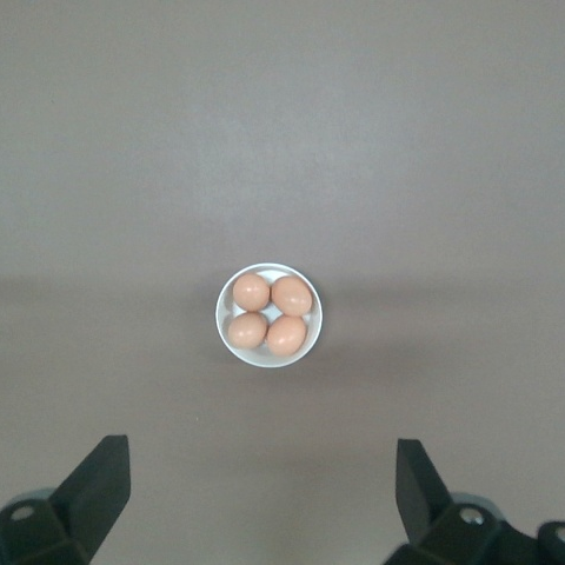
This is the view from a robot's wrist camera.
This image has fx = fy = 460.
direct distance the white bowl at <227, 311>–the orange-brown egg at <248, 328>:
38 millimeters.
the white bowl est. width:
121 millimeters.
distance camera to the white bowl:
530 millimeters.
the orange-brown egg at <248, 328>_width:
40 millimeters.
